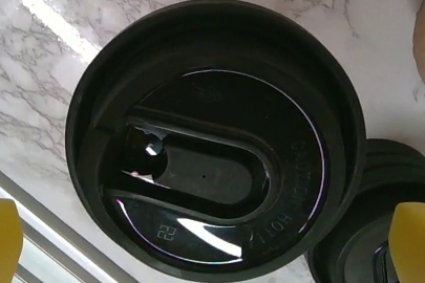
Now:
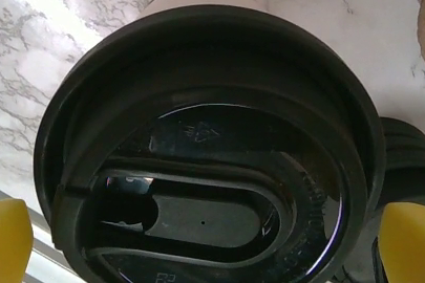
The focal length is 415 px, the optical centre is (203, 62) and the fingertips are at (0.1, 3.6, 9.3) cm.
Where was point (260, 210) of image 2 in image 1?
[253, 170]
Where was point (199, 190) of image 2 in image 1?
[204, 146]
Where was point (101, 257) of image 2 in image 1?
[114, 200]
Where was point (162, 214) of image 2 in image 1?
[170, 164]
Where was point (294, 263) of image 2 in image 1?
[280, 228]
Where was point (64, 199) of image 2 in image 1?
[94, 137]
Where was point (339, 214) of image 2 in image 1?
[322, 183]
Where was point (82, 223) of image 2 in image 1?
[104, 163]
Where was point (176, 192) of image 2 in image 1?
[185, 145]
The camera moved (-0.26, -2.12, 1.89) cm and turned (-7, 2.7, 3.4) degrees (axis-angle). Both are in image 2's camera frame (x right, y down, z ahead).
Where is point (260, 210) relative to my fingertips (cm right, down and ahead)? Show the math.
In image 1: (253, 170)
Lens distortion: small
Corrected for the turn = (253, 170) rotated by (7, -2.7, -3.4) degrees = (237, 114)
Disparity in y = 114 − 210 = -96 px
Pixels from centre = 114 − 62 = 52 px
Depth = (focal length × move down − pixels from centre × move ahead) / disparity = (415 × (-2.12) − 52 × 1.89) / (-96) = (-879.8 − 98.28) / (-96) = -978.08 / (-96) = 10.2 cm
Right of the camera = (x − centre x) × depth / focal length = (260 − 203) × 10.2 / 415 = 1.4 cm
Down from the camera = (y − centre y) × depth / focal length = (210 − 62) × 10.2 / 415 = 3.6 cm
Offset = (right, down, depth) − fingertips = (1.4, 3.6, 10.2) − (0.1, 3.6, 9.3) = (1.3, 0.0, 0.9) cm
Is that point where the fingertips would close? maybe
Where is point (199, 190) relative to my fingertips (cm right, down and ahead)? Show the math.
In image 1: (204, 146)
Lens distortion: small
Corrected for the turn = (204, 146) rotated by (7, -2.7, -3.4) degrees = (188, 95)
Disparity in y = 95 − 190 = -95 px
Pixels from centre = 95 − 62 = 33 px
Depth = (focal length × move down − pixels from centre × move ahead) / disparity = (415 × (-2.12) − 33 × 1.89) / (-95) = (-879.8 − 62.37) / (-95) = -942.17 / (-95) = 9.9 cm
Right of the camera = (x − centre x) × depth / focal length = (199 − 203) × 9.9 / 415 = -0.1 cm
Down from the camera = (y − centre y) × depth / focal length = (190 − 62) × 9.9 / 415 = 3.1 cm
Offset = (right, down, depth) − fingertips = (-0.1, 3.1, 9.9) − (0.1, 3.6, 9.3) = (-0.2, -0.5, 0.6) cm
Is that point where the fingertips would close? maybe
